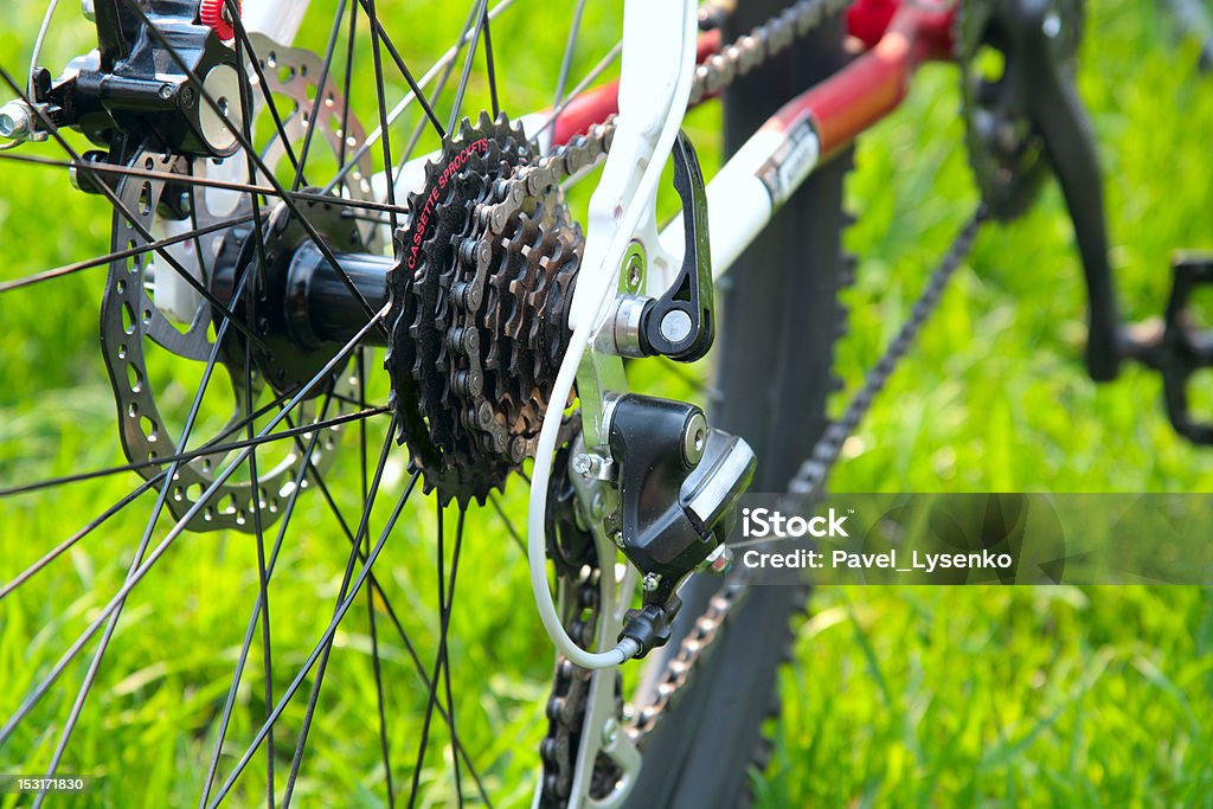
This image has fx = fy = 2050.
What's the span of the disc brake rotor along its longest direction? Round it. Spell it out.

Fifteen centimetres.

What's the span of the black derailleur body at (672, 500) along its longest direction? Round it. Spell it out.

Seven centimetres.

